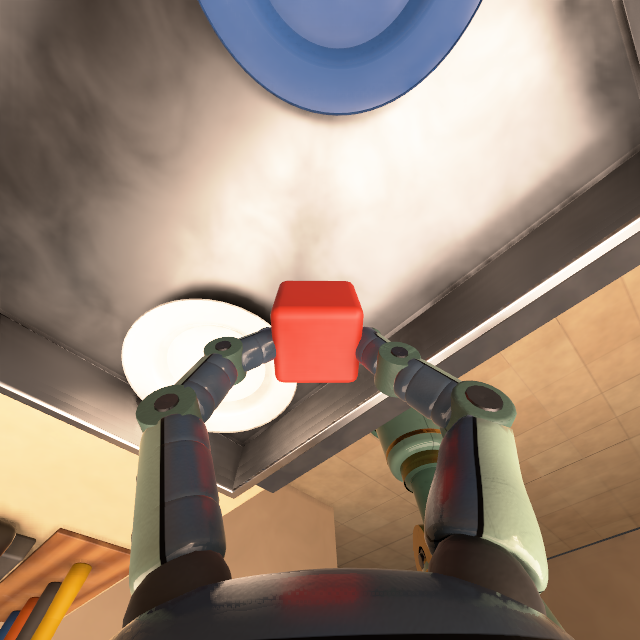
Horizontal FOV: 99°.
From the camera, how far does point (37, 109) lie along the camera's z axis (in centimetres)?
17.0

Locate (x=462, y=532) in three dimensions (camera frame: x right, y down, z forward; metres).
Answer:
(0.020, 0.030, 0.038)

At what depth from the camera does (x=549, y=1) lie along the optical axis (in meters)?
0.154

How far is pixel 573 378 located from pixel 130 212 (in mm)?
2142

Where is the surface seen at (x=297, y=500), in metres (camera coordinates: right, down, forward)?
(-0.163, 1.304, 1.957)

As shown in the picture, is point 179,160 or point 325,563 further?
point 325,563

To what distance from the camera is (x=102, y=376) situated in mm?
264

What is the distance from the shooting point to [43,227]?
0.669ft

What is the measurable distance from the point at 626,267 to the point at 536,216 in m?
0.109

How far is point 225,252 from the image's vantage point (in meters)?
0.217

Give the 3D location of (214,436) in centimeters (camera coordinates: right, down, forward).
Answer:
(-12.2, 13.5, 31.3)

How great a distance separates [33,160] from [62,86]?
0.053 m

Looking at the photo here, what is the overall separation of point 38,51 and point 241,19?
0.123 metres

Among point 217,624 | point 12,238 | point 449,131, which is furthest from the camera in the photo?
point 12,238

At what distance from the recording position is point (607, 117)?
181 millimetres

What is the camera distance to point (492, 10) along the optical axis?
6.09 inches

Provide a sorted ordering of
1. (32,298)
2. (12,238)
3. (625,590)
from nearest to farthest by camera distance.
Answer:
(12,238)
(32,298)
(625,590)

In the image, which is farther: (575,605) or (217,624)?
(575,605)

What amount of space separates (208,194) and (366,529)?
9.626 ft

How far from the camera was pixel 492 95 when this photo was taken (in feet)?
0.569

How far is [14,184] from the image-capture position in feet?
0.622

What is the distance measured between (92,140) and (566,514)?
3.624 metres
